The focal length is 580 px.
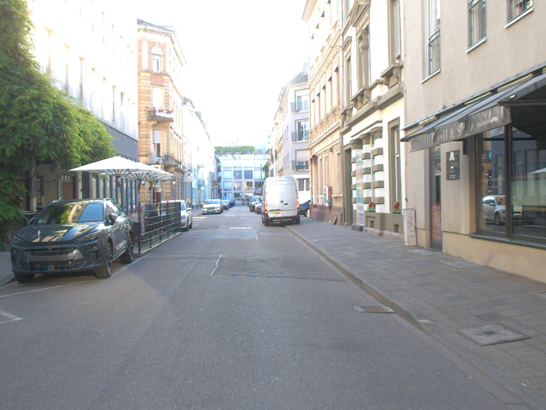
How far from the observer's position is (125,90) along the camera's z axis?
34944 millimetres

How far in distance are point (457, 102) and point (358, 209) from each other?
37.4 ft

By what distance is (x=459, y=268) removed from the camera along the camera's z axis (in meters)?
11.6

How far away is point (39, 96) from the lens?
52.9 feet

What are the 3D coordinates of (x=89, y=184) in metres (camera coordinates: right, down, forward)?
(-8.50, -0.88, 26.89)

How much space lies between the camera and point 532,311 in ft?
24.9

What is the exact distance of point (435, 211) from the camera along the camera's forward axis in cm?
1512

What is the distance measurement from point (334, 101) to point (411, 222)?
15.8m

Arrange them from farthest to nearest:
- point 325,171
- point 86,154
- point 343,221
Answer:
point 325,171
point 343,221
point 86,154

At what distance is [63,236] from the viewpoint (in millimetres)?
11148

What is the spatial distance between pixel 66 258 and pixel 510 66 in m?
8.67

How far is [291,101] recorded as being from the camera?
184 feet

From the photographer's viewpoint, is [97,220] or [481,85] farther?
[97,220]

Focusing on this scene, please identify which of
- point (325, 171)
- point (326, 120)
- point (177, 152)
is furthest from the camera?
point (177, 152)

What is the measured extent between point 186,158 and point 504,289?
6658cm

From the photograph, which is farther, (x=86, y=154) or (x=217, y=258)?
(x=86, y=154)

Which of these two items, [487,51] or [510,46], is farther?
[487,51]

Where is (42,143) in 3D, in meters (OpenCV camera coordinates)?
(-6.38, -1.62, 16.04)

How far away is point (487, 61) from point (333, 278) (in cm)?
508

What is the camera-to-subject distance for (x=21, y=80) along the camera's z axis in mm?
16228

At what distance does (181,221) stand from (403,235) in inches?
441

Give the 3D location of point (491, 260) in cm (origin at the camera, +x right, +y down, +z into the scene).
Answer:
(417, 101, 1125)

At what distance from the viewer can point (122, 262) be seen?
47.7 feet
